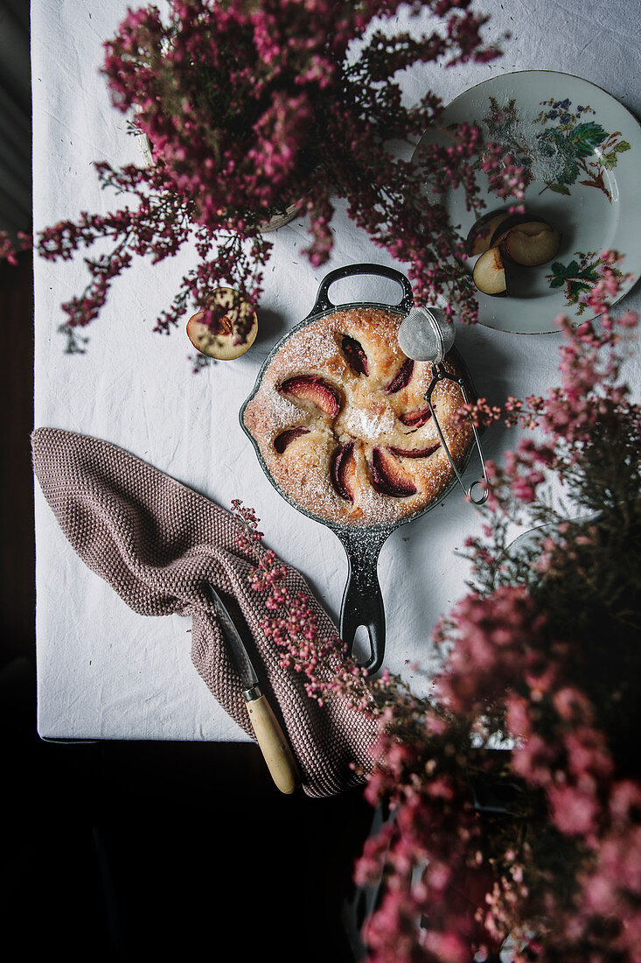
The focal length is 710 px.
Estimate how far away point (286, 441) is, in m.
0.60
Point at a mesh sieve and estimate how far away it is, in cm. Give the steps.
Position in the image: (433, 348)
Edge pixels: (416, 306), (479, 502)
Span in the image = sqrt((479 - 416)^2 + (502 - 306)^2) = 206 px
True span ≈ 16.3 cm
Depth = focal length * true span / span in the image = 710 * 16.3 / 206 = 56.2 cm
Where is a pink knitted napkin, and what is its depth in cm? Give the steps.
Position in the image: (173, 578)
Edge pixels: (46, 427), (361, 780)
Span in the image = sqrt((361 - 46)^2 + (780 - 427)^2) = 473 px
True span ≈ 42.3 cm
Depth = focal length * true span / span in the image = 710 * 42.3 / 473 = 63.5 cm
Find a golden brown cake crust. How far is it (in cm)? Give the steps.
Position in the image: (355, 421)
Edge pixels: (289, 338), (424, 506)
Span in the image = sqrt((424 - 289)^2 + (506 - 338)^2) = 216 px
True span ≈ 17.9 cm
Depth = focal length * true span / span in the image = 710 * 17.9 / 216 = 58.8 cm
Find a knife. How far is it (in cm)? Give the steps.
Position in the image: (259, 706)
Edge pixels: (211, 585), (292, 790)
Span in the image = sqrt((292 - 211)^2 + (790 - 585)^2) = 220 px
True span ≈ 19.2 cm
Depth = focal length * true span / span in the image = 710 * 19.2 / 220 = 62.0 cm
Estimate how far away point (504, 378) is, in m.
0.62
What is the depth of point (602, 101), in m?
0.56
